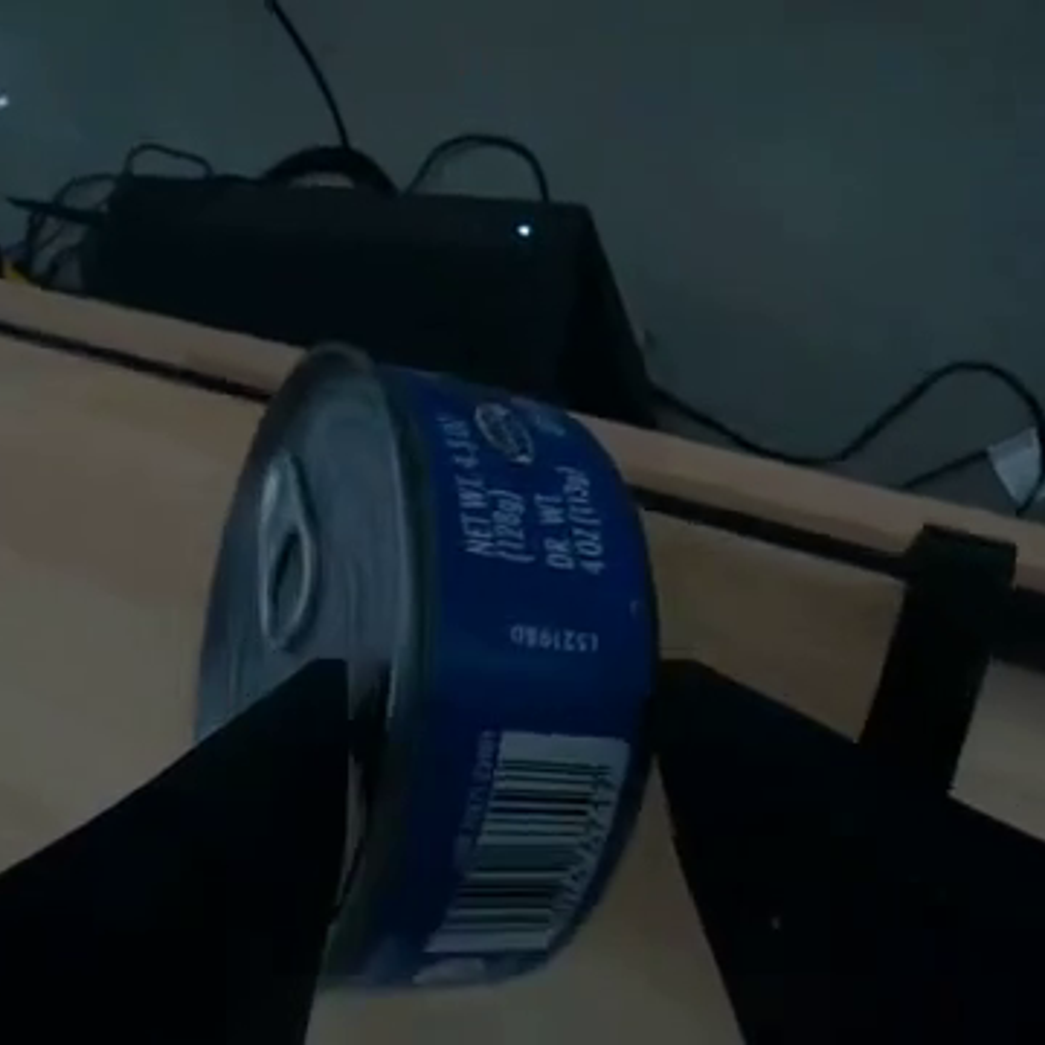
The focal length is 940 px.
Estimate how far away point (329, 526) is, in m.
0.118
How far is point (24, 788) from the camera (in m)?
0.212
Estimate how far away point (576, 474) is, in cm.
11.2
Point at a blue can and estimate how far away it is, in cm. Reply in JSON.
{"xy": [457, 683], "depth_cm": 9.4}
